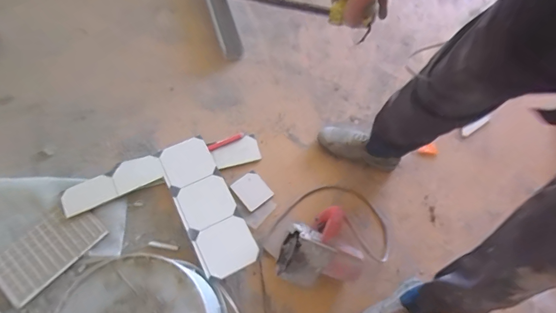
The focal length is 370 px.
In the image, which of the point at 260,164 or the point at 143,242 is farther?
the point at 260,164

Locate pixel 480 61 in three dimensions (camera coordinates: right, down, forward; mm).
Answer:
(323, -152, 588)

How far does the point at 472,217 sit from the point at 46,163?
129.0 centimetres

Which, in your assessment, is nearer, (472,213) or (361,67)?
(472,213)

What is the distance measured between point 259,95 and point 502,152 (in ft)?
2.608

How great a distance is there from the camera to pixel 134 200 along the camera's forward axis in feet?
3.446

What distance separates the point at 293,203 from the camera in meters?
1.080

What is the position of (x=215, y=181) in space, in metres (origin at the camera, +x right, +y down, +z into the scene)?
(-0.178, 0.072, 1.054)

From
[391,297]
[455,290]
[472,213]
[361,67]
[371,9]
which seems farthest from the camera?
[361,67]

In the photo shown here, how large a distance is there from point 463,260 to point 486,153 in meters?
0.552

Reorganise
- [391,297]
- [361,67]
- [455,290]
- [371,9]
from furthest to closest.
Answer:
[361,67] → [391,297] → [455,290] → [371,9]

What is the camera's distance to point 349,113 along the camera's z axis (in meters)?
1.222

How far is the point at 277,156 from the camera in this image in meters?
1.137

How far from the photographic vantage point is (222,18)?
4.204 feet

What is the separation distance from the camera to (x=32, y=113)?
1.190m

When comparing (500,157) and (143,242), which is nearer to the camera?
(143,242)

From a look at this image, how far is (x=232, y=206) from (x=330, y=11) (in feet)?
1.982

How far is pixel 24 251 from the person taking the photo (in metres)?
0.970

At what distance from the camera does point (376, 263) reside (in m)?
1.009

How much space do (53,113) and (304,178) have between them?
2.759ft

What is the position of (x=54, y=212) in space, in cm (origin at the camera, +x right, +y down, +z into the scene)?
(-61.1, 15.4, 100.6)

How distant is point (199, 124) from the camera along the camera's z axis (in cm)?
113.3

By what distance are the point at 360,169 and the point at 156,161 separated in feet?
2.007
